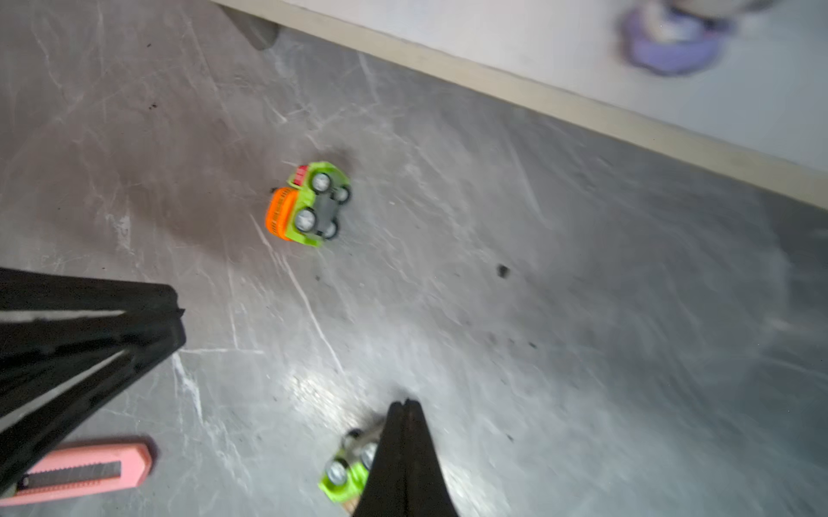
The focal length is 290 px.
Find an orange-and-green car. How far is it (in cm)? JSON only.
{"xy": [308, 203], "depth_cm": 16.7}
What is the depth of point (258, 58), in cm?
21.8
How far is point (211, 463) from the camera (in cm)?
19.2
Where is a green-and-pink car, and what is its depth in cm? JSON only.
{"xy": [345, 474], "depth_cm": 14.5}
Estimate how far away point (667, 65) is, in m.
0.093
